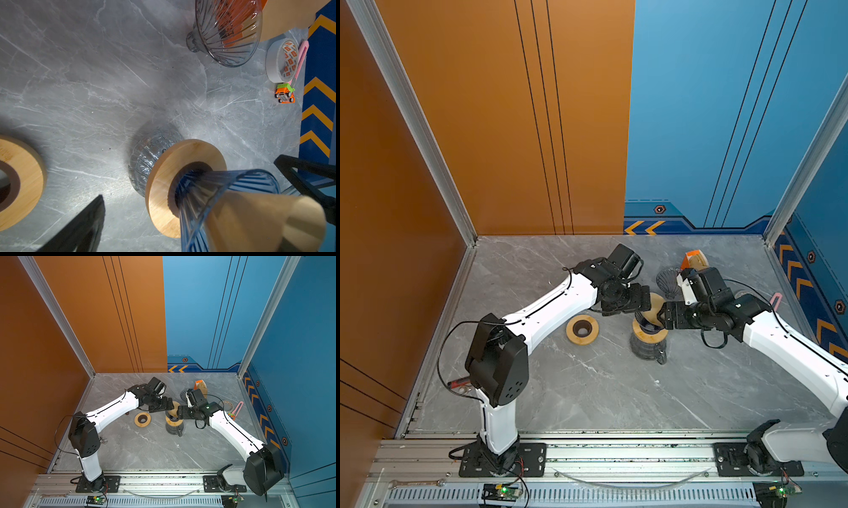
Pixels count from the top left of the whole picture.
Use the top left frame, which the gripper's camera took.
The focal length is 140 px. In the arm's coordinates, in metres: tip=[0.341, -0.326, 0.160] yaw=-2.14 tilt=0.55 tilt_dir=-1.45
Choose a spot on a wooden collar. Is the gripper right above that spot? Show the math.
Wooden collar: pixel (163, 174)
Where the gripper would land: (146, 174)
Gap right in the image: about 0.014 m
Gap up in the image: about 0.001 m
Image right, in the arm's axes = (cos(yaw), sin(yaw)) = (cos(-2.14), sin(-2.14)) = (-0.539, -0.842)
Image up, in the arm's axes = (-sin(yaw), cos(yaw)) = (0.842, -0.539)
Move = gap right * image right + gap up * image up = 0.014 * (-0.539, -0.842) + 0.001 * (0.842, -0.539) = (-0.007, -0.012) m
New position = tip + move = (0.341, -0.326) + (-0.007, -0.012) = (0.334, -0.338) m
Length of the move = sqrt((-0.007)^2 + (-0.012)^2) = 0.014 m
Lined up (within 0.02 m)? 0.014 < 0.02, so yes
